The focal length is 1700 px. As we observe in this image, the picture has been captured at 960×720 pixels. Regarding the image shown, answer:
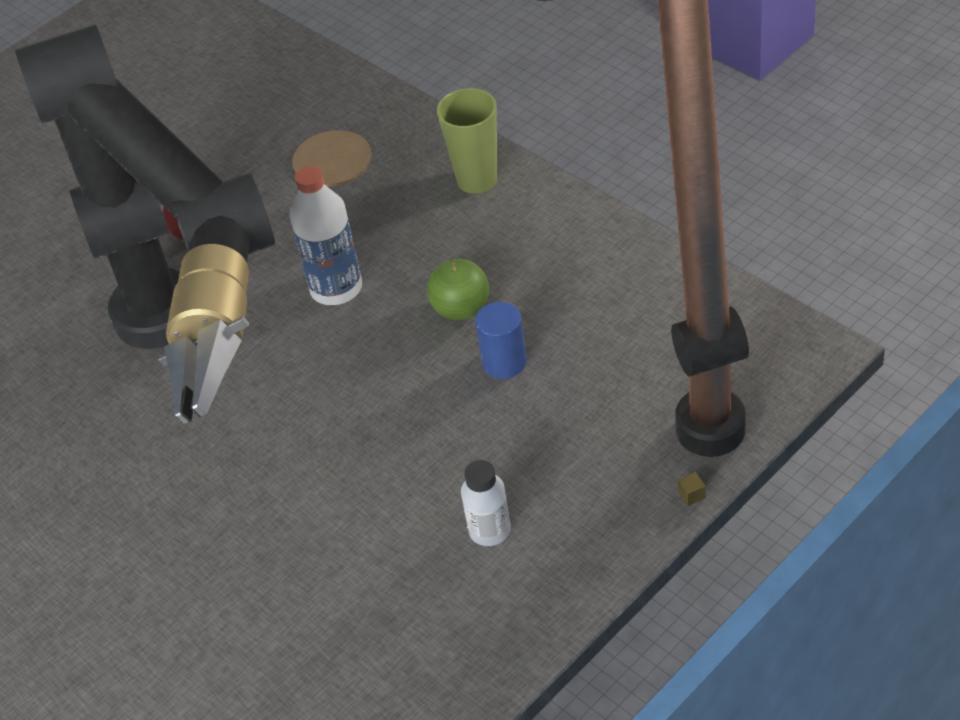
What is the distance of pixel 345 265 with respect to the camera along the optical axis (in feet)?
6.326

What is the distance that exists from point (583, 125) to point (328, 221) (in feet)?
4.561

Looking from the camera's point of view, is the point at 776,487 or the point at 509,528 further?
the point at 776,487

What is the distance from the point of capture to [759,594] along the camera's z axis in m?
1.366

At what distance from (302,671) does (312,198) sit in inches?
20.62

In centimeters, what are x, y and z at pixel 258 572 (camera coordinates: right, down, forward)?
(-22.5, 21.6, 172.9)

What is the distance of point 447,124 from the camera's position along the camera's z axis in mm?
1976

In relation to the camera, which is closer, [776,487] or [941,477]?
[941,477]

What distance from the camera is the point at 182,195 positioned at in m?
1.720

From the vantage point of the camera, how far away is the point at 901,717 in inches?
72.70

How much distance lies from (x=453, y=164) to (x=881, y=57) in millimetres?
1462

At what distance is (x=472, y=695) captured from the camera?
1.610 m

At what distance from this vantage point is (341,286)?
194.5 cm

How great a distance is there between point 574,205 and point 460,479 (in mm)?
420

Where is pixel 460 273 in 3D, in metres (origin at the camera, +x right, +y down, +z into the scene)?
(-0.022, -0.096, 1.888)

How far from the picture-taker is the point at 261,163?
214.0 cm

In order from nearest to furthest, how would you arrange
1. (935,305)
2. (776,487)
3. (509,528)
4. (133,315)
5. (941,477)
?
(941,477), (509,528), (133,315), (776,487), (935,305)
